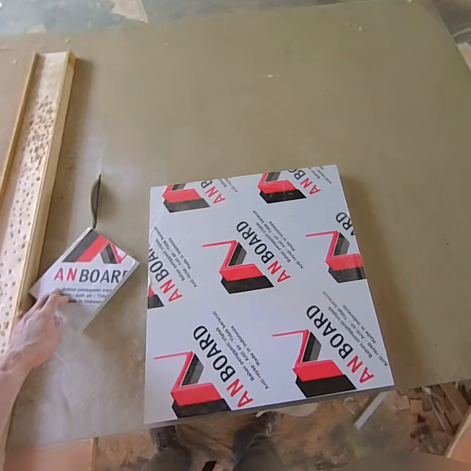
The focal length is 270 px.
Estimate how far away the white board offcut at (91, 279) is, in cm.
61.0
